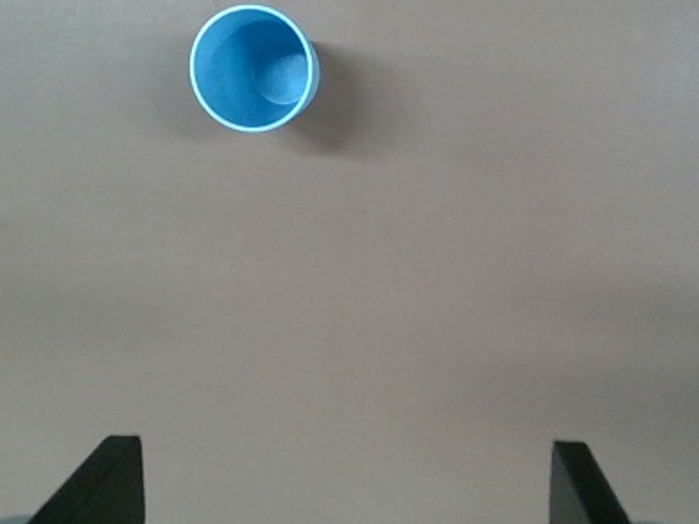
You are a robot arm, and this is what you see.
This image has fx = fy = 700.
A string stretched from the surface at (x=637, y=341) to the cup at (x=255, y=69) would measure 0.374 m.
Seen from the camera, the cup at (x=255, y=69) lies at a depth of 0.531 m.
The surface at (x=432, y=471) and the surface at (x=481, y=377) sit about 0.093 m from each other.
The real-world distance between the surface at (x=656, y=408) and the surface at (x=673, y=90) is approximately 0.259 m.
